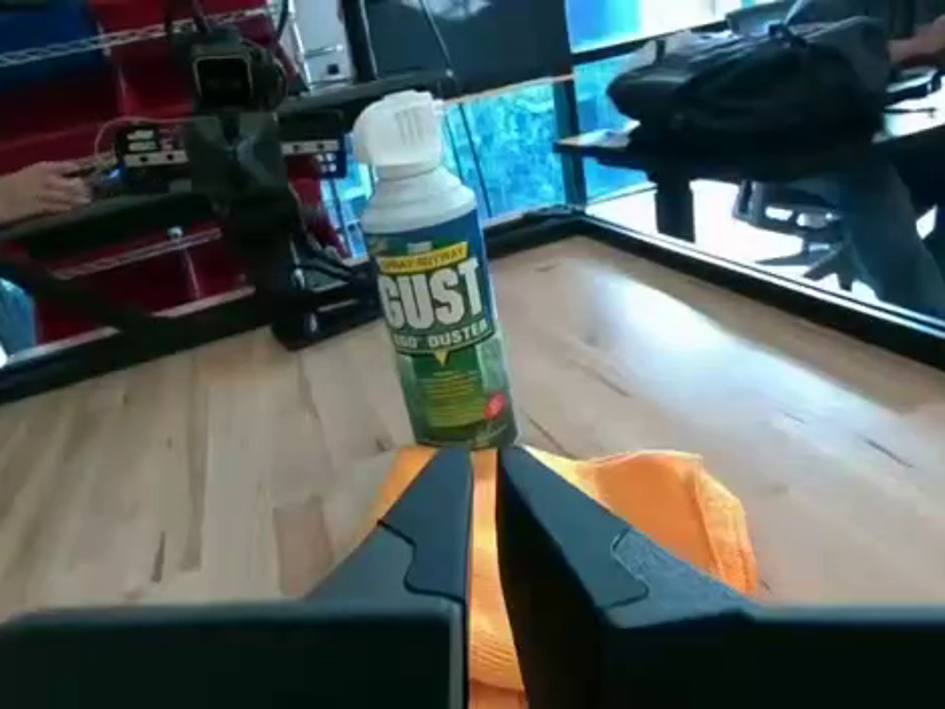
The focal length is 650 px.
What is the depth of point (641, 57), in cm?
161.8
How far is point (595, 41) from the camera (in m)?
3.434
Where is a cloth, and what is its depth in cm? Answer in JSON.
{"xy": [655, 486], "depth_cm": 31.0}
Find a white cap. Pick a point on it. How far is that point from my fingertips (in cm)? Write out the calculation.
Where the fingertips would meet: at (497, 475), depth ≈ 10.9 cm
White cap: at (399, 121), depth ≈ 33.8 cm
Forward = object depth - fingertip depth = 33.8 - 10.9 = 22.9 cm
Right of the fingertips ≈ -2.9 cm
Down from the fingertips ≈ -14.6 cm
Total distance = √(forward² + right² + down²) = √(22.9² + (-2.9)² + (-14.6)²) = 27.3 cm
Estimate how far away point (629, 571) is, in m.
0.065
